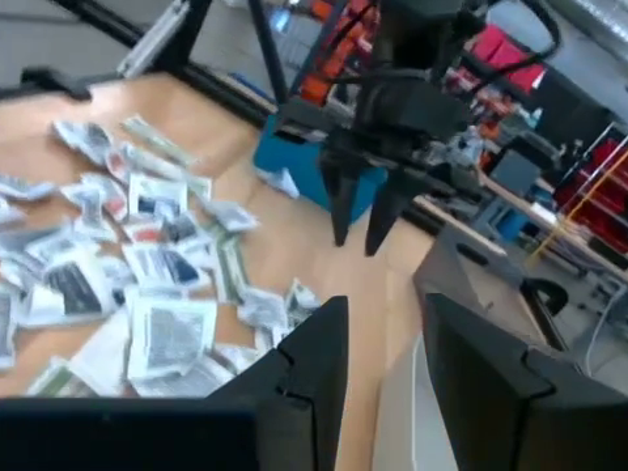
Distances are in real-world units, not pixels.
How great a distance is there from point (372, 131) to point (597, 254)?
2.372 m

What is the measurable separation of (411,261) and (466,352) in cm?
54.6

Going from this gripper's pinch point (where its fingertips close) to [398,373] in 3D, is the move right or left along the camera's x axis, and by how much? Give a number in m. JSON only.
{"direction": "right", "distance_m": 0.047}

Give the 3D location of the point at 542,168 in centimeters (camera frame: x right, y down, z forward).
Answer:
(116.7, -34.4, 208.5)

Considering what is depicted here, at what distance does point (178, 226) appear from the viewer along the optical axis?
0.373 m

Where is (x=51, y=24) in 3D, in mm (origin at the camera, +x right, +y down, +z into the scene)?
(-1575, -1273, 2670)

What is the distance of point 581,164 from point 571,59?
3.143 feet

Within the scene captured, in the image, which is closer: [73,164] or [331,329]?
[331,329]

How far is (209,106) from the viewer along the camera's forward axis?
2.196ft

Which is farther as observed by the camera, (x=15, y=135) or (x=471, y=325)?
(x=15, y=135)

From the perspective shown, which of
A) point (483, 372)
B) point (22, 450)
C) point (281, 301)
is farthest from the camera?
point (281, 301)

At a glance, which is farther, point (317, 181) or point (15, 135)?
point (317, 181)

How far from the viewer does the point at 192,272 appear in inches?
13.19

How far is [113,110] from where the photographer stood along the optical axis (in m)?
0.497

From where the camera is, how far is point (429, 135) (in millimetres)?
314

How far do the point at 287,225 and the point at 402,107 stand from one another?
22.7 centimetres

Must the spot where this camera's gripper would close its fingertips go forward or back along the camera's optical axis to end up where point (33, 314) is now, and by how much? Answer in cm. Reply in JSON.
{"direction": "forward", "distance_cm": 14.3}

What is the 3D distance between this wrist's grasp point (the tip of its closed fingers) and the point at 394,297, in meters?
0.397

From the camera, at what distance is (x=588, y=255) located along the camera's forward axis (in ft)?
7.195

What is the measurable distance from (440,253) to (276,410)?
504 mm

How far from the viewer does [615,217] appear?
12.177ft

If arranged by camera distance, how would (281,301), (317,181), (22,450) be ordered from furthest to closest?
(317,181), (281,301), (22,450)

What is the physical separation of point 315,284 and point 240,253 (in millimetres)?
83

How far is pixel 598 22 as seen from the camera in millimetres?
3673

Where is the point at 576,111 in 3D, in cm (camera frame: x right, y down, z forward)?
(236.7, -111.6, 365.2)

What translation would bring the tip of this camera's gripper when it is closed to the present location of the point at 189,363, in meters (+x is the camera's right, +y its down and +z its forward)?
(-0.097, 0.061, 0.164)

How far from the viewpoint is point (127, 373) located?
0.249 meters
